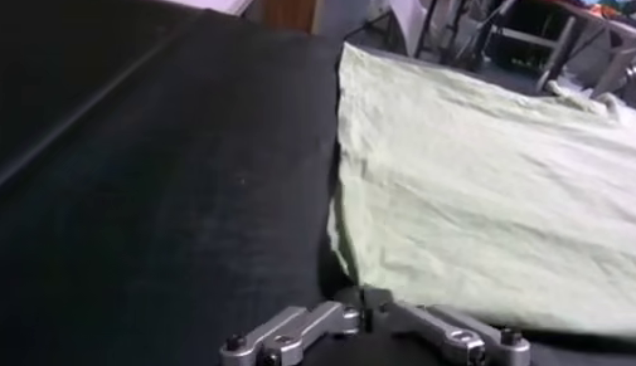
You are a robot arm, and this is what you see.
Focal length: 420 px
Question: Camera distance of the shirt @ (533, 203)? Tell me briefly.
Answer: The camera is separated from the shirt @ (533, 203) by 13.5 inches.

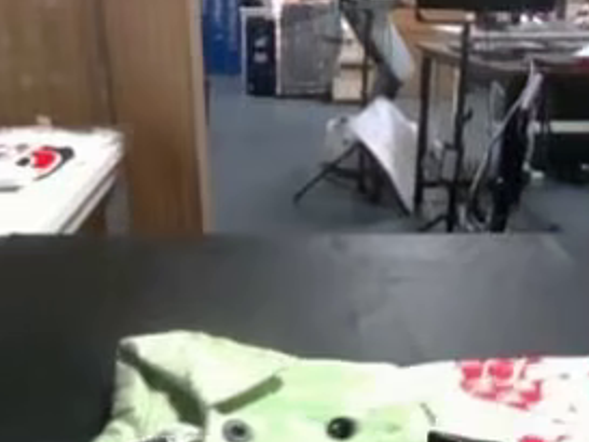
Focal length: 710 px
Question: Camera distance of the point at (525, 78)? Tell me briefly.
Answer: The camera is separated from the point at (525, 78) by 89.6 inches.

